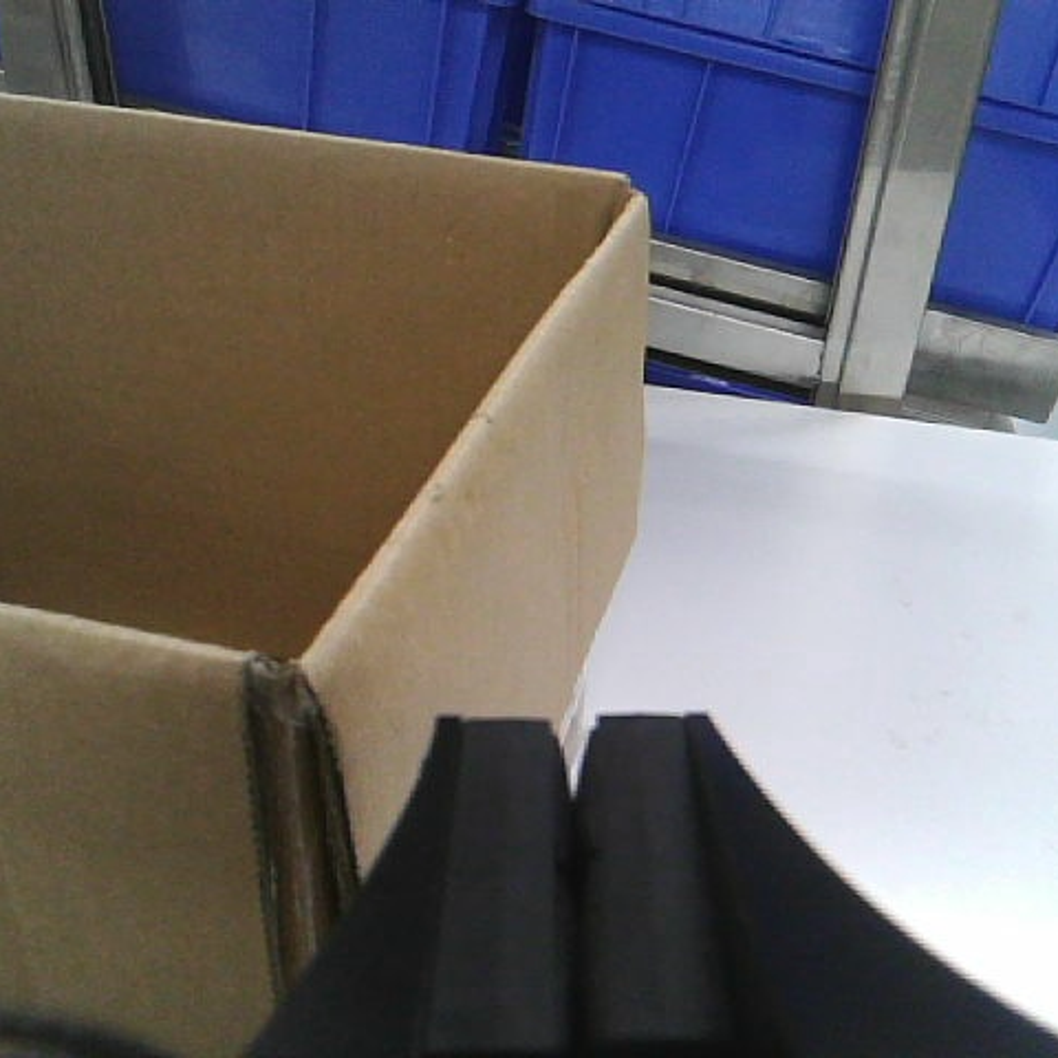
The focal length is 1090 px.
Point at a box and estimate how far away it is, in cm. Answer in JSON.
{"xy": [219, 395], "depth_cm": 45.4}
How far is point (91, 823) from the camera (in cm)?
18.2
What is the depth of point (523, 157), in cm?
87.8
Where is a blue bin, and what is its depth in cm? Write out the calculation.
Position in the image: (411, 71)
Endpoints: (117, 76), (523, 76)
Apparent size = 523 - 117 = 406 px
Real size ≈ 33.2 cm
Depth = focal length × real size / apparent size = 1090 × 33.2 / 406 = 89.1 cm
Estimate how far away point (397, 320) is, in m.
0.417
